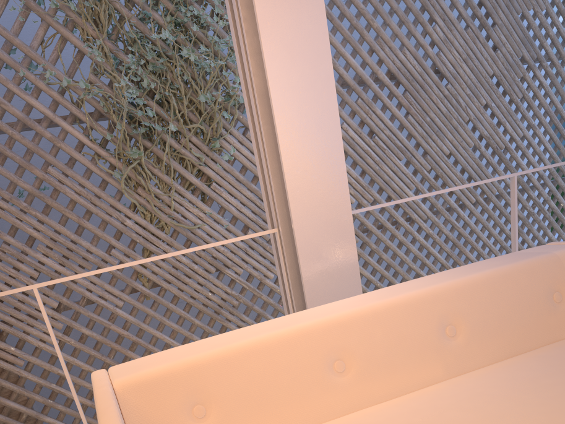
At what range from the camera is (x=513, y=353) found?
2.98 ft

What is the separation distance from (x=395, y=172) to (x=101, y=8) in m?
1.71

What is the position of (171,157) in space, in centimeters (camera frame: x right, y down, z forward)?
(-54, -24, 276)

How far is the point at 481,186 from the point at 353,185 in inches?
39.9

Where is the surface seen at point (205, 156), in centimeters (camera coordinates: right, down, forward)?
(-38, -25, 282)

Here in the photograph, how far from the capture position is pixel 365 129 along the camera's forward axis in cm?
475

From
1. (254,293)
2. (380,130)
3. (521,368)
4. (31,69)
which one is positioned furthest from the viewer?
(380,130)

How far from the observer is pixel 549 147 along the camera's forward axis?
4.00m

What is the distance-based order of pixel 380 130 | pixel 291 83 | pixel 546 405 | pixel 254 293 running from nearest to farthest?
pixel 546 405 < pixel 291 83 < pixel 254 293 < pixel 380 130

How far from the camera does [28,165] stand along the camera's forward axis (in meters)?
2.42

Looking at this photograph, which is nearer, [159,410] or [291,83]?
[159,410]

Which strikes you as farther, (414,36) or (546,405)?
(414,36)

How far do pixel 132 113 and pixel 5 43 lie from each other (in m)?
0.54

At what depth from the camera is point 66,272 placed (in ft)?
7.97

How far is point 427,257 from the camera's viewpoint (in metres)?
3.54

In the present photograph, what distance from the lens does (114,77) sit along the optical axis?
8.64ft

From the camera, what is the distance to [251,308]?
2.85 m

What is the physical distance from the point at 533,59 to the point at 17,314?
138 inches

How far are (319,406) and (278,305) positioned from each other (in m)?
2.17

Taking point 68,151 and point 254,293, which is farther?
point 254,293

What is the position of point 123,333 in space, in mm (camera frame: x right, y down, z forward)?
(-794, 562, 2509)

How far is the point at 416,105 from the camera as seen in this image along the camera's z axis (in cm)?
345

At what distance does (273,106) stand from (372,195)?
215cm
